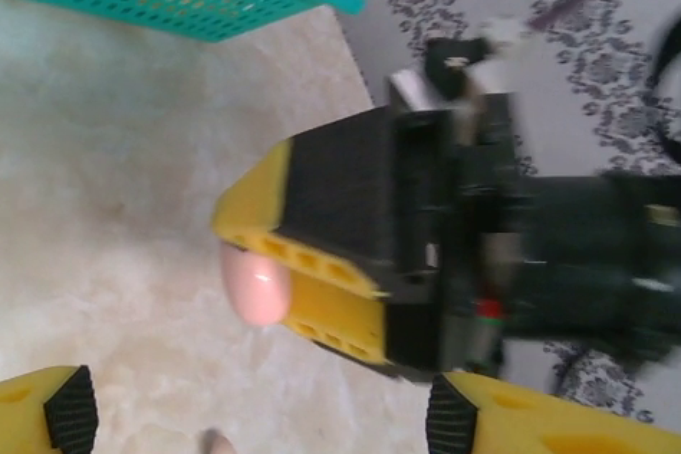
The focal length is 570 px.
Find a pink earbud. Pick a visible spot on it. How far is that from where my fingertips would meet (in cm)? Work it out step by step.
Where the fingertips would meet: at (262, 397), depth ≈ 9.4 cm
Pink earbud: at (259, 288), depth ≈ 20.0 cm
Forward = object depth − fingertip depth = 20.0 − 9.4 = 10.6 cm
Right of the fingertips ≈ 0.0 cm
Down from the fingertips ≈ 0.0 cm
Straight-line distance = √(forward² + right² + down²) = √(10.6² + 0.0² + 0.0²) = 10.6 cm
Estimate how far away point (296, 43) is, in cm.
52.7
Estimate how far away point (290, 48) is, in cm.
51.1
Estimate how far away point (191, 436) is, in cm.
26.4
